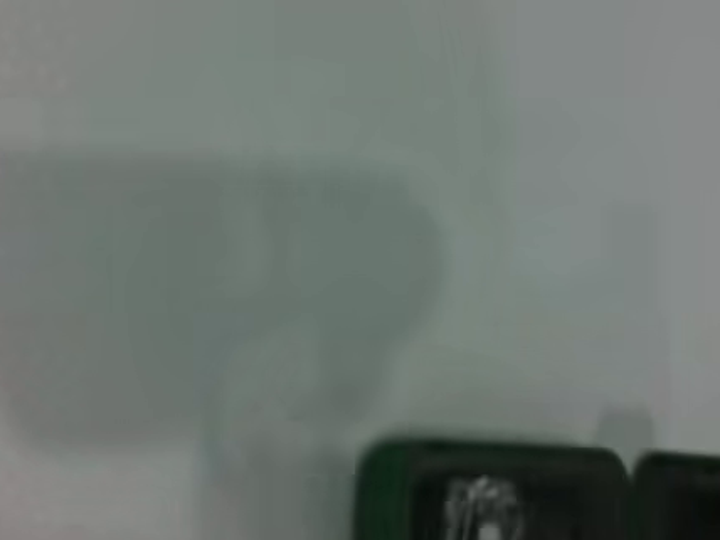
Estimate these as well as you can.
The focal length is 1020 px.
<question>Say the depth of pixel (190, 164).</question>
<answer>Roughly 188 millimetres.</answer>
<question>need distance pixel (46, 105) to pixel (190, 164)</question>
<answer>~28 millimetres</answer>
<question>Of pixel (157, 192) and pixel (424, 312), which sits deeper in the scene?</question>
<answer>Probably pixel (424, 312).</answer>
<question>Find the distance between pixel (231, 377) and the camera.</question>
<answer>Its depth is about 189 millimetres.</answer>
